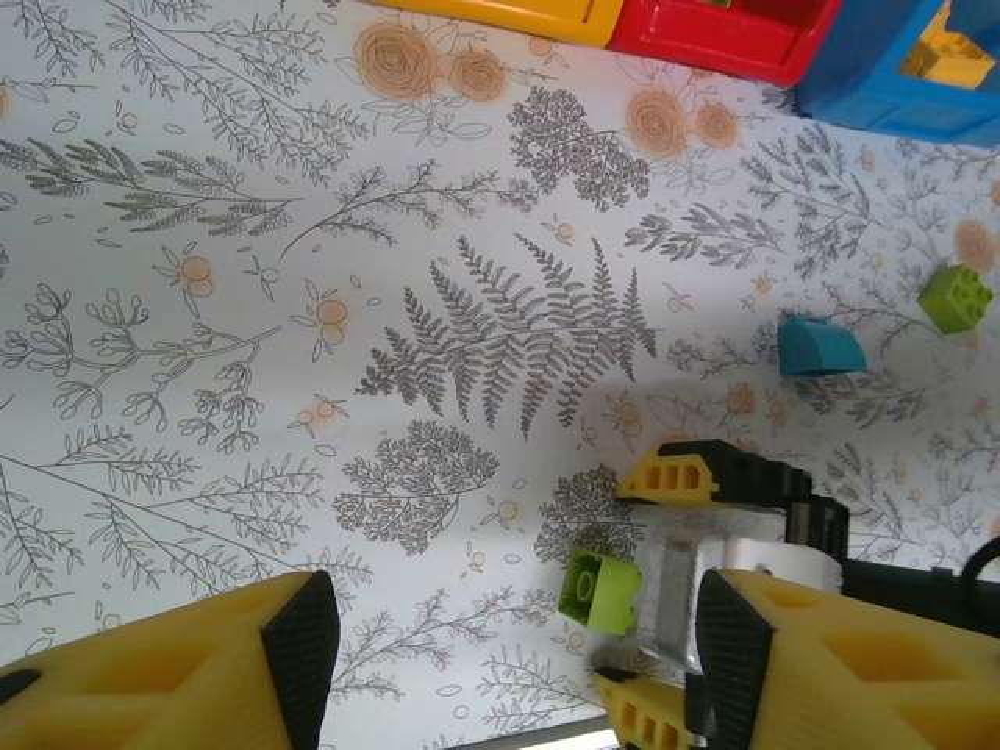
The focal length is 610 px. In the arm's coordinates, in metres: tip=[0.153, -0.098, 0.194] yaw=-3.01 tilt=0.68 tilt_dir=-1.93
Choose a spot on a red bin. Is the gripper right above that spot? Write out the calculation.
Red bin: pixel (766, 39)
Spot straight below the gripper: (364, 511)
Error right in the image ≈ 0.203 m
Error up in the image ≈ 0.243 m
Image right, in the arm's axes = (cos(yaw), sin(yaw)) = (cos(-3.01), sin(-3.01)) = (-0.991, -0.131)
Image up, in the arm's axes = (-sin(yaw), cos(yaw)) = (0.131, -0.991)
Move = error right × image right + error up × image up = 0.203 × (-0.991, -0.131) + 0.243 × (0.131, -0.991) = (-0.169, -0.267) m
New position = tip + move = (0.153, -0.098) + (-0.169, -0.267) = (-0.016, -0.365) m
Distance to move = √((-0.169)² + (-0.267)²) = 0.316 m
Lined up (within 0.02 m)? 0.316 ≥ 0.02, so no
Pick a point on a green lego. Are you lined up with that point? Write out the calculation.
Green lego: pixel (602, 585)
Spot straight below the gripper: (364, 511)
Error right in the image ≈ 0.098 m
Error up in the image ≈ -0.033 m
Image right, in the arm's axes = (cos(yaw), sin(yaw)) = (cos(-3.01), sin(-3.01)) = (-0.991, -0.131)
Image up, in the arm's axes = (-sin(yaw), cos(yaw)) = (0.131, -0.991)
Move = error right × image right + error up × image up = 0.098 × (-0.991, -0.131) + (-0.033) × (0.131, -0.991) = (-0.101, 0.020) m
New position = tip + move = (0.153, -0.098) + (-0.101, 0.020) = (0.052, -0.078) m
Distance to move = √((-0.101)² + 0.020²) = 0.103 m
Lined up (within 0.02 m)? 0.103 ≥ 0.02, so no
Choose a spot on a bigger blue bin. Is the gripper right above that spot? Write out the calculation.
Bigger blue bin: pixel (855, 86)
Spot straight below the gripper: (364, 511)
Error right in the image ≈ 0.249 m
Error up in the image ≈ 0.216 m
Image right, in the arm's axes = (cos(yaw), sin(yaw)) = (cos(-3.01), sin(-3.01)) = (-0.991, -0.131)
Image up, in the arm's axes = (-sin(yaw), cos(yaw)) = (0.131, -0.991)
Move = error right × image right + error up × image up = 0.249 × (-0.991, -0.131) + 0.216 × (0.131, -0.991) = (-0.218, -0.247) m
New position = tip + move = (0.153, -0.098) + (-0.218, -0.247) = (-0.065, -0.345) m
Distance to move = √((-0.218)² + (-0.247)²) = 0.329 m
Lined up (within 0.02 m)? 0.329 ≥ 0.02, so no
